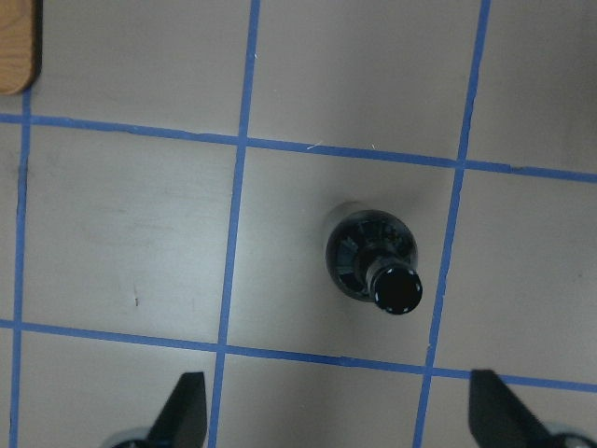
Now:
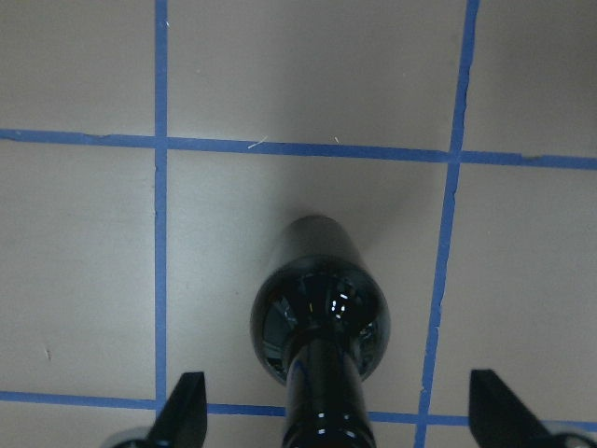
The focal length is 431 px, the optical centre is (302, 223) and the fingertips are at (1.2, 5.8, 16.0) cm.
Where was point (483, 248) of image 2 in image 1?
[480, 235]
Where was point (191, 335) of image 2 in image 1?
[251, 291]
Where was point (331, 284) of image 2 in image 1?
[381, 226]
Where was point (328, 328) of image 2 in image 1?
[385, 249]
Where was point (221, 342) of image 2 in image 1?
[274, 298]
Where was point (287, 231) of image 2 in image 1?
[333, 213]
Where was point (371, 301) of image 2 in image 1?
[408, 242]
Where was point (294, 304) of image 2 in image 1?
[356, 240]
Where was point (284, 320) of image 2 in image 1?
[349, 250]
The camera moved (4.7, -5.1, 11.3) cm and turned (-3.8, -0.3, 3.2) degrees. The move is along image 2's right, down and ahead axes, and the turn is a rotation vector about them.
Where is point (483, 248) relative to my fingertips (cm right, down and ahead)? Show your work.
Match in image 1: (480, 235)
Lens distortion: small
Without the rotation = (480, 235) rotated by (3.8, 0.3, -3.2) degrees = (482, 196)
Shift in y = 196 - 248 = -52 px
Pixels from centre = 196 - 223 = -27 px
Depth = (focal length · move down - pixels from centre · move ahead) / shift = (431 · (-5.1) - (-27) · 11.3) / (-52) = (-2198.1 - (-305.1)) / (-52) = -1893 / (-52) = 36.4 cm
Right of the camera = (x - centre x) · depth / focal length = (483 - 302) · 36.4 / 431 = 15.3 cm
Down from the camera = (y - centre y) · depth / focal length = (248 - 223) · 36.4 / 431 = 2.1 cm
From the fingertips = (right, down, depth) - fingertips = (15.3, 2.1, 36.4) - (1.2, 5.8, 16.0) = (14.1, -3.7, 20.4) cm
Would closing now pinch that exact spot? no
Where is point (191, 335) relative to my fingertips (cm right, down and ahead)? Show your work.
Match in image 1: (251, 291)
Lens distortion: small
Without the rotation = (251, 291) rotated by (3.8, 0.3, -3.2) degrees = (257, 265)
Shift in y = 265 - 335 = -70 px
Pixels from centre = 265 - 223 = 42 px
Depth = (focal length · move down - pixels from centre · move ahead) / shift = (431 · (-5.1) - 42 · 11.3) / (-70) = (-2198.1 - 474.6) / (-70) = -2672.7 / (-70) = 38.2 cm
Right of the camera = (x - centre x) · depth / focal length = (191 - 302) · 38.2 / 431 = -9.8 cm
Down from the camera = (y - centre y) · depth / focal length = (335 - 223) · 38.2 / 431 = 9.9 cm
From the fingertips = (right, down, depth) - fingertips = (-9.8, 9.9, 38.2) - (1.2, 5.8, 16.0) = (-11.0, 4.1, 22.2) cm
Would closing now pinch that exact spot? no
